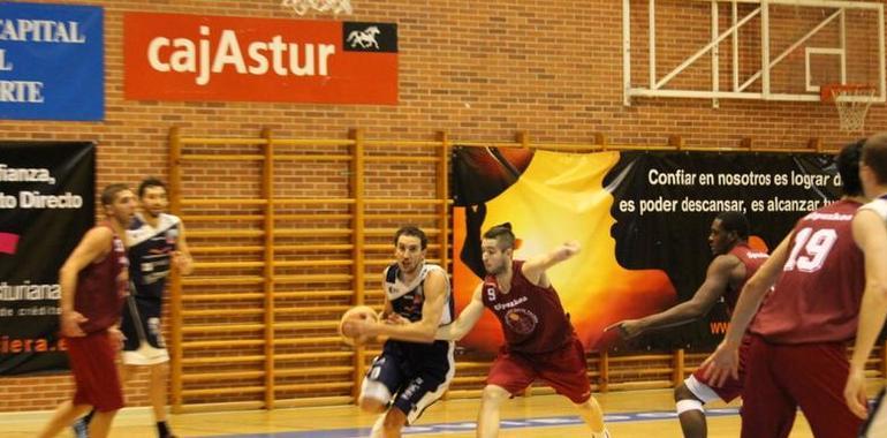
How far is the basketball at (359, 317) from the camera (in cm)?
1208.9
